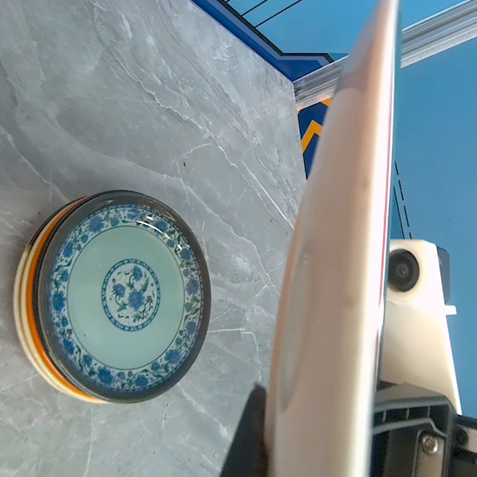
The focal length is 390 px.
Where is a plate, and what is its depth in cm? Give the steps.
Position in the image: (124, 286)
Edges: (34, 292), (210, 299)
Apparent size = sqrt((210 - 34)^2 + (299 - 292)^2) = 176 px
Physical size ≈ 14.8 cm
Distance from the camera = focal length * physical size / apparent size = 390 * 14.8 / 176 = 32.8 cm
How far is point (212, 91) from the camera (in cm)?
53.6
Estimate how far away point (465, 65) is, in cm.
67.6
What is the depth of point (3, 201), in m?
0.28
